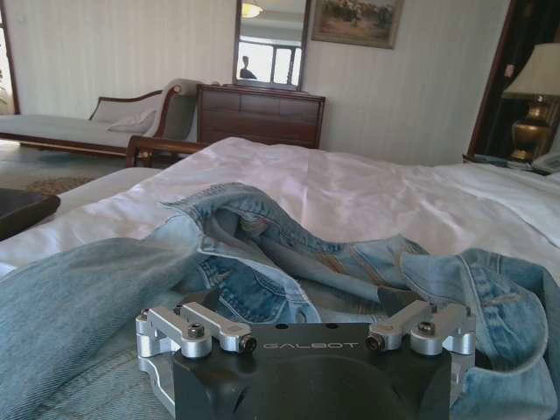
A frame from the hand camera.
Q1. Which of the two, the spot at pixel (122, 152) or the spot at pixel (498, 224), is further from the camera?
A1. the spot at pixel (122, 152)

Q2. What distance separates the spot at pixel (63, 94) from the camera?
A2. 12.0 feet

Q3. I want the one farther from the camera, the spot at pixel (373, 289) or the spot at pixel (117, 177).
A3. the spot at pixel (117, 177)

